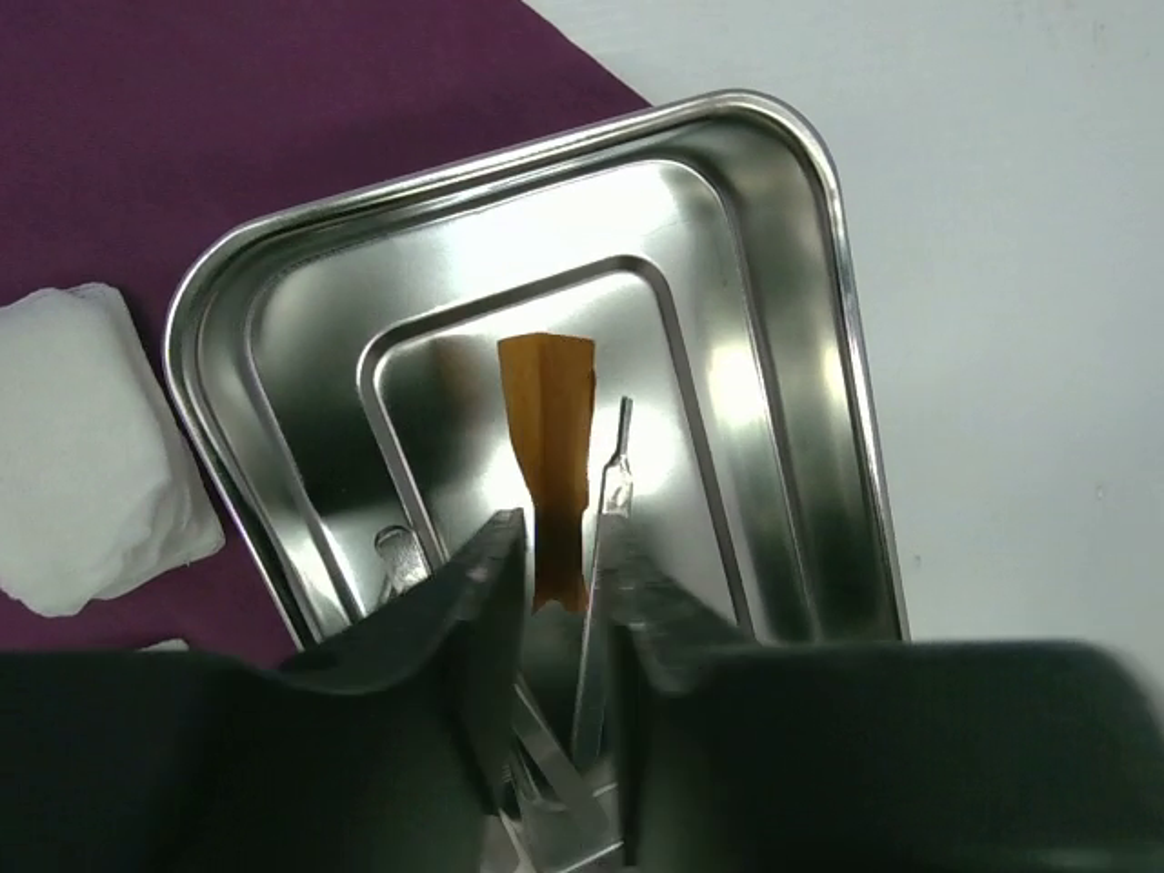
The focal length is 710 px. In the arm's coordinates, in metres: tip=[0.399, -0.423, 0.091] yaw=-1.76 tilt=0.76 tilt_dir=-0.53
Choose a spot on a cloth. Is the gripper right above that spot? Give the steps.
Cloth: at (164, 122)
Going straight down, the gripper lands at: (559, 524)
Error right in the picture ≈ -0.080 m
Error up in the picture ≈ 0.090 m
Picture right, in the arm's axes = (cos(yaw), sin(yaw)) = (cos(-1.76), sin(-1.76)) = (-0.188, -0.982)
Picture up, in the arm's axes = (-sin(yaw), cos(yaw)) = (0.982, -0.188)
Move = error right × picture right + error up × picture up = -0.080 × (-0.188, -0.982) + 0.090 × (0.982, -0.188) = (0.103, 0.062) m
Goal = tip + move = (0.399, -0.423) + (0.103, 0.062) = (0.502, -0.361) m
Length of the move = √(0.103² + 0.062²) = 0.120 m
Lined up (within 0.02 m)? 0.120 ≥ 0.02, so no
